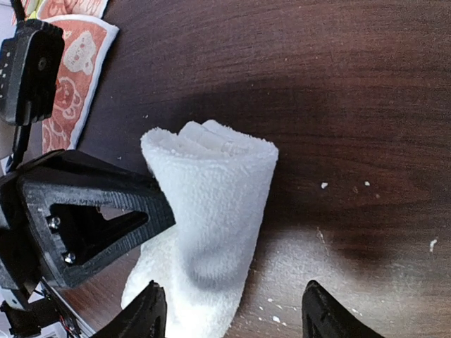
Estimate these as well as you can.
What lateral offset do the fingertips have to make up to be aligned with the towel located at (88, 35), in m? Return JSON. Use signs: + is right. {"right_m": -0.154}
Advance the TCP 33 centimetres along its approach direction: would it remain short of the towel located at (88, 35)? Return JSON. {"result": false}
